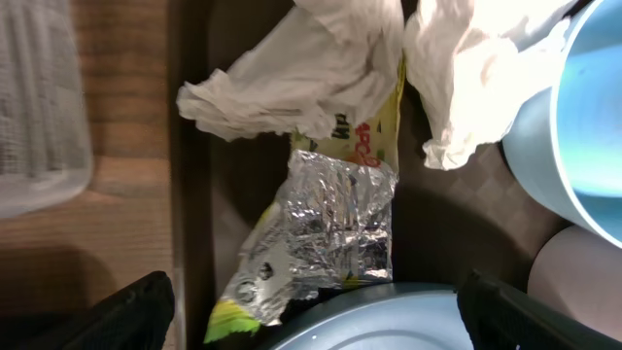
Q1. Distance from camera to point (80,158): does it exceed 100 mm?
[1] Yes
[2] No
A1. 1

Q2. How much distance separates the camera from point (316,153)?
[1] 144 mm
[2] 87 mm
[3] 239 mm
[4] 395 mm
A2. 1

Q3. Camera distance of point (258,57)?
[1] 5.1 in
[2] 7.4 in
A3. 1

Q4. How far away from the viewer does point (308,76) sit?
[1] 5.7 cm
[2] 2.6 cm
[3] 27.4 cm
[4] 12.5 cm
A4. 4

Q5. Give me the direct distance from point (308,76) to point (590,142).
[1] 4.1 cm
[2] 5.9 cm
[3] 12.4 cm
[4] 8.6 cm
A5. 3

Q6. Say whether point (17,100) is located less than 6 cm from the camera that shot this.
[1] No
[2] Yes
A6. 1

